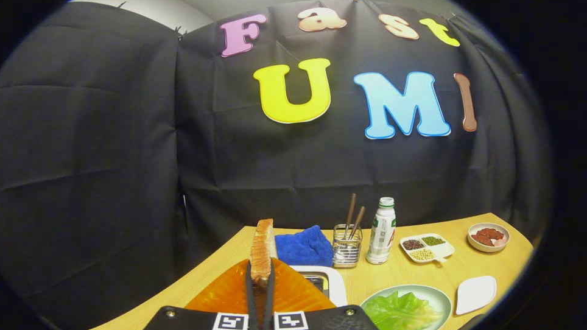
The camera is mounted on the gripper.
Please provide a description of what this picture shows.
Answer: A gripper holds a piece of food that looks like bread above a wooden table set with a bottle, a blue cloth, green leaves and dishes of ingredients, in front of a black curtain bearing colourful letters.
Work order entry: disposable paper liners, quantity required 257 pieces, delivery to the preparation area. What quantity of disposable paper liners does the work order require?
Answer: The work order requires 257 pieces.
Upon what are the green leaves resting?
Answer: On a plate
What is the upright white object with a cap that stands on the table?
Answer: A bottle
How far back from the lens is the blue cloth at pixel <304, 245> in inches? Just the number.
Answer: 19.0
